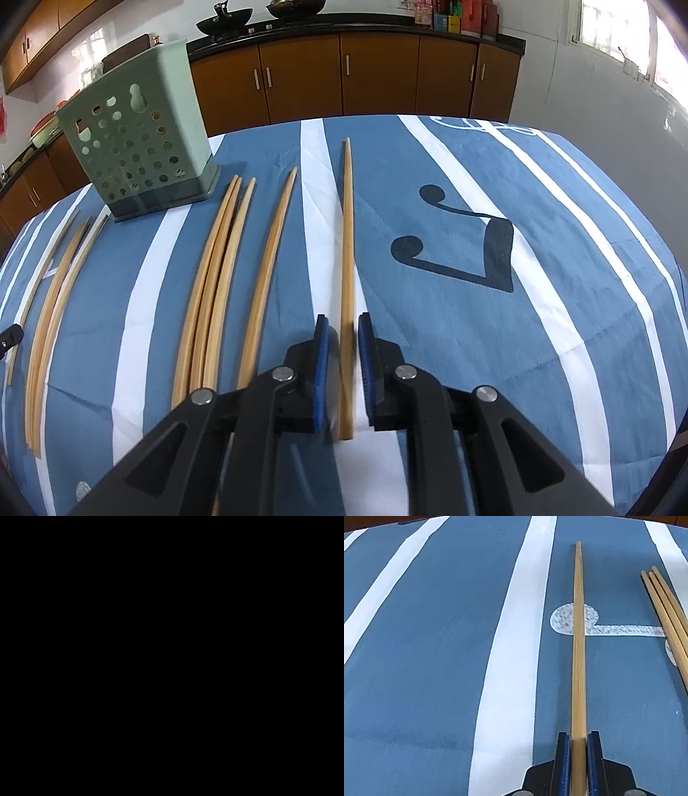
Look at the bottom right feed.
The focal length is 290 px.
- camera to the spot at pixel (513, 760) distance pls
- around 12.3 cm
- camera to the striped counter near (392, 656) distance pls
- around 17.3 cm
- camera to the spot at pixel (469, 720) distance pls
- around 13.9 cm
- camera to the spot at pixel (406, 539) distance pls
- around 28.7 cm
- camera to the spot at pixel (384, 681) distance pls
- around 15.9 cm
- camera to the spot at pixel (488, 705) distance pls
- around 14.3 cm
